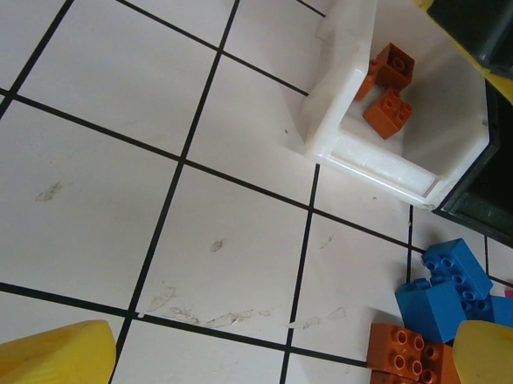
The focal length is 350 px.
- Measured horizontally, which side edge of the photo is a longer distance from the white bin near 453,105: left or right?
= left
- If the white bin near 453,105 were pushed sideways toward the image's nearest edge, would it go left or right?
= right
